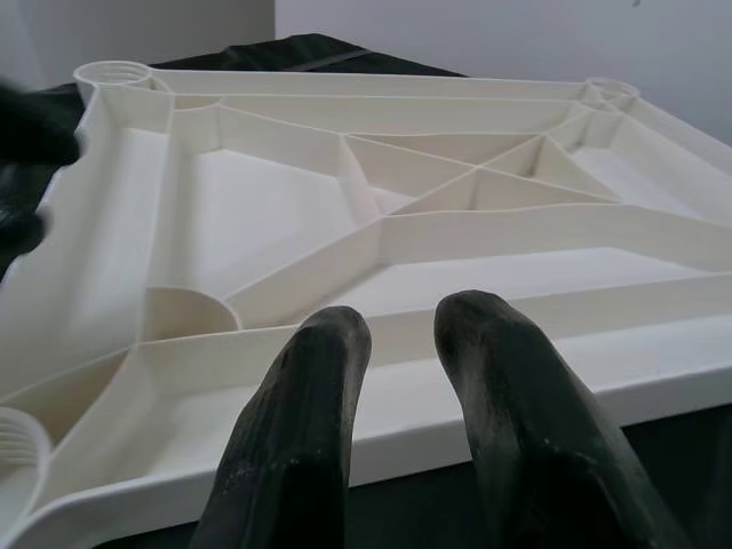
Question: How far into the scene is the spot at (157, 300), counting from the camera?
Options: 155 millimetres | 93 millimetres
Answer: 155 millimetres

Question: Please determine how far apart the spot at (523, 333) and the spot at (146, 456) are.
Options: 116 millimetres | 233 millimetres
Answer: 116 millimetres

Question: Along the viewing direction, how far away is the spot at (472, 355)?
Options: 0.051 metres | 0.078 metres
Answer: 0.078 metres

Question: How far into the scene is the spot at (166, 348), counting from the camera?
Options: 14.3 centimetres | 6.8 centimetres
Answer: 14.3 centimetres

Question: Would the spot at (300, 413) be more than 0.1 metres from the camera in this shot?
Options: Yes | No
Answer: No

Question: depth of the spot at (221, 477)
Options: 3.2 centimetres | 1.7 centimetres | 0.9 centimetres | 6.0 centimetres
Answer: 6.0 centimetres

